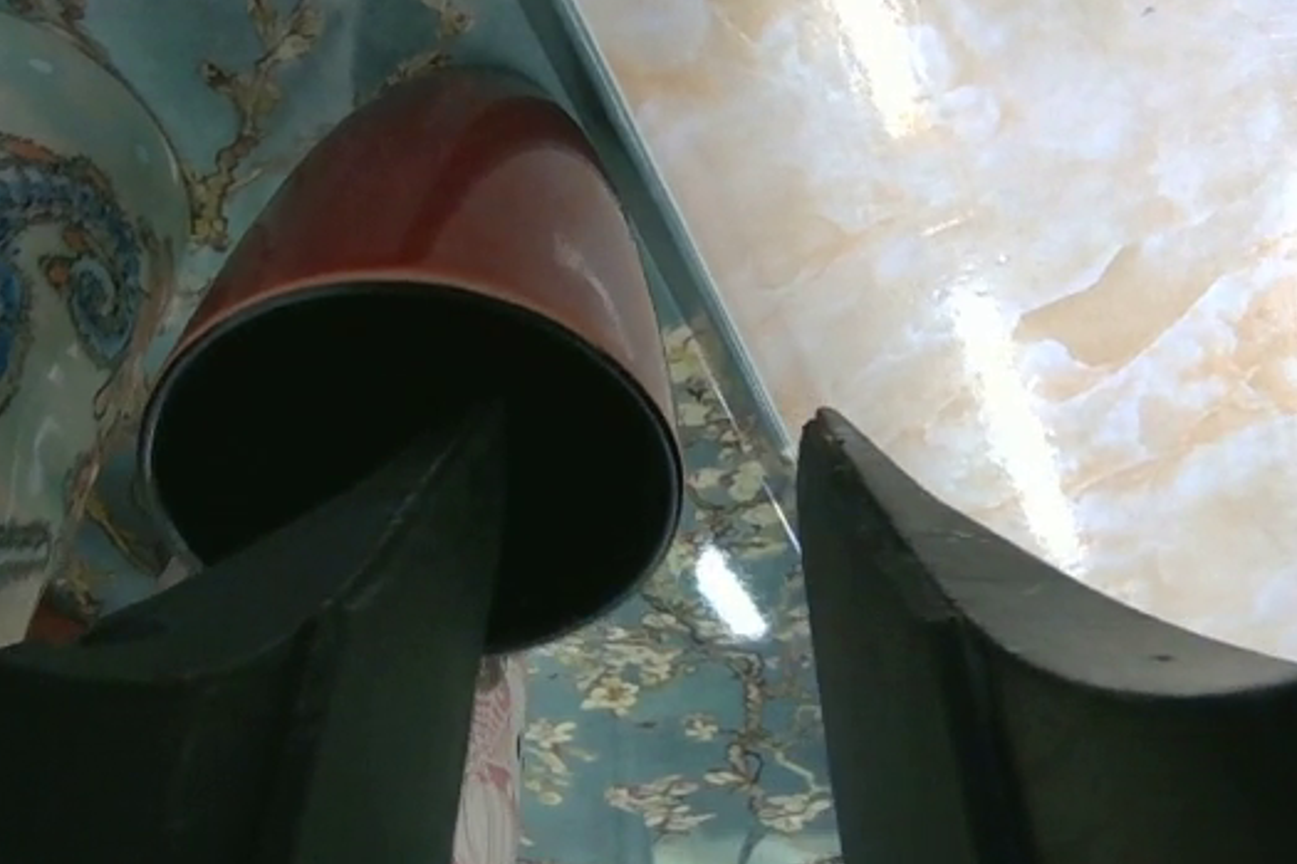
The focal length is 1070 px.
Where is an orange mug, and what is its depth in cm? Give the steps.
Location: (429, 283)
Edges: (217, 277), (672, 415)
Size in pixels = sqrt((672 - 217)**2 + (415 - 277)**2) = 475 px
Real size ~ 5.4 cm
Depth = focal length * real size / size in pixels = 1070 * 5.4 / 475 = 12.2 cm
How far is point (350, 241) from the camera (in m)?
0.117
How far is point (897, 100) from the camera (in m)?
0.201
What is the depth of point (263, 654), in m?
0.065
